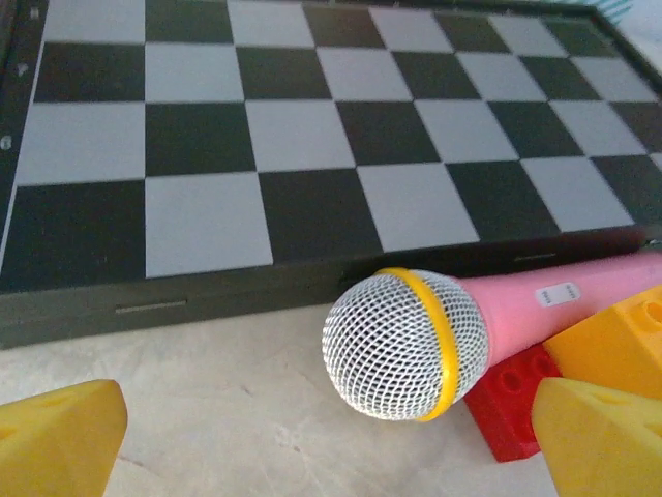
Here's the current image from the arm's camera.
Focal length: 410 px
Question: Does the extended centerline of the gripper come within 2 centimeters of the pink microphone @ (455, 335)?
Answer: No

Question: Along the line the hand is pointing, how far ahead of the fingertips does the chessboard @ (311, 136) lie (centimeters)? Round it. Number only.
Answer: 10

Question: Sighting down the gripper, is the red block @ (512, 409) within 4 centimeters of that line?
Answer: No

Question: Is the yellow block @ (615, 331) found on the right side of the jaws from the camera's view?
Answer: Yes

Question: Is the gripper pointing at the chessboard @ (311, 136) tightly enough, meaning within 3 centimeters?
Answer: No

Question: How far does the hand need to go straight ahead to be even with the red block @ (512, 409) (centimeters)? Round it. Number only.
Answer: 4

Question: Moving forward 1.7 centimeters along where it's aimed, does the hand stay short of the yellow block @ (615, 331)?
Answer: Yes

